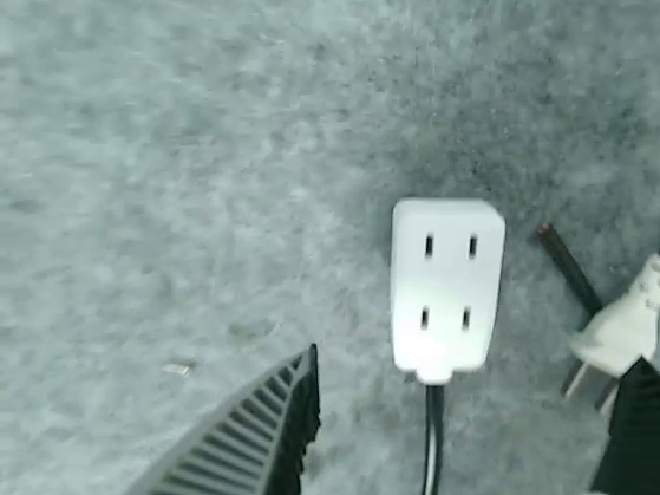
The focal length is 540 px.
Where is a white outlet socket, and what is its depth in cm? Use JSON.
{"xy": [446, 285], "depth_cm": 12.7}
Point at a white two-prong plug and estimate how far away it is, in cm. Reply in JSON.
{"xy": [620, 333], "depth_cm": 14.9}
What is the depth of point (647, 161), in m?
0.144
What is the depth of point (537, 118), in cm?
13.9
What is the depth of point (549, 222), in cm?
14.8
